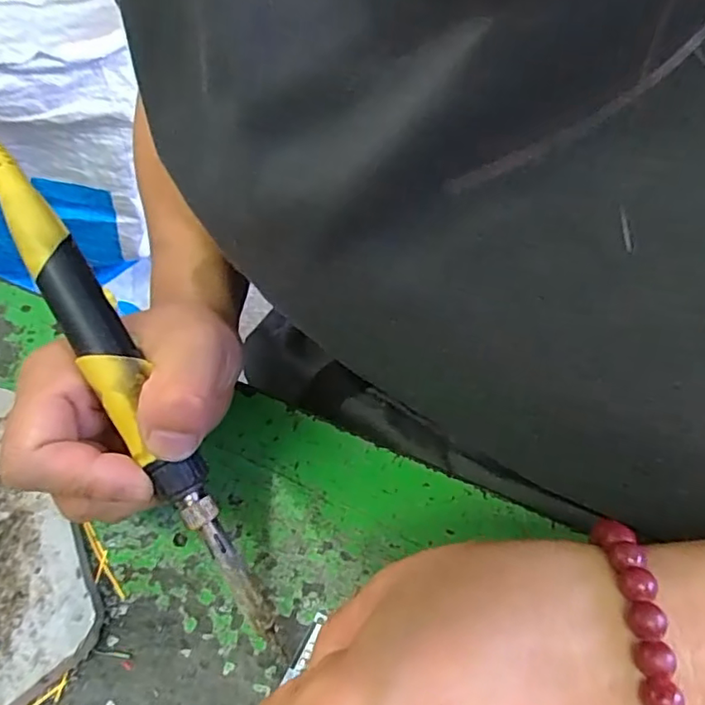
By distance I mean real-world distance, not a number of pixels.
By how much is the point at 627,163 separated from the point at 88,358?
0.170 meters

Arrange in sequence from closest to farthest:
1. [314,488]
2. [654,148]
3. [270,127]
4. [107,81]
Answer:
[654,148] < [270,127] < [314,488] < [107,81]

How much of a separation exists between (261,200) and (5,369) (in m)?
0.199

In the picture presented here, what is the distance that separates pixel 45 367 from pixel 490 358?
148 mm

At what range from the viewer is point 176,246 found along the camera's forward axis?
282 millimetres

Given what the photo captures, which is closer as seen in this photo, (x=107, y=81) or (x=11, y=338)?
(x=11, y=338)

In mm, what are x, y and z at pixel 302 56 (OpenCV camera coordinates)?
(-14, -86, 166)

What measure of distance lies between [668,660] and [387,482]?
0.137 metres

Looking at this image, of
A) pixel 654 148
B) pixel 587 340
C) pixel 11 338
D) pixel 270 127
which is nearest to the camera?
pixel 654 148

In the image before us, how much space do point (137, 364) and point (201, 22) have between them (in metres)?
0.114

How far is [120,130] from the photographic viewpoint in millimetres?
669

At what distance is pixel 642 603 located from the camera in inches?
5.07

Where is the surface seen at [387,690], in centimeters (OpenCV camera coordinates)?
(0.8, 7.6, 13.0)

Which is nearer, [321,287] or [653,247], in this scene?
[653,247]

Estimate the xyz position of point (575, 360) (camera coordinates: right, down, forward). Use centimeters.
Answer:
(5.9, 0.2, 15.1)

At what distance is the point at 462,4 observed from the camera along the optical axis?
0.138 metres

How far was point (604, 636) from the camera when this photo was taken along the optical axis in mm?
130

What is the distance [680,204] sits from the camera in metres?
0.125

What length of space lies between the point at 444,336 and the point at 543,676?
90mm

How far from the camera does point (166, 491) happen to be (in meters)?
0.192

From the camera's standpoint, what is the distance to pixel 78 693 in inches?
7.99

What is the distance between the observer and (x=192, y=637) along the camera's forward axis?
213 millimetres

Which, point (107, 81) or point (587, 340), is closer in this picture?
point (587, 340)
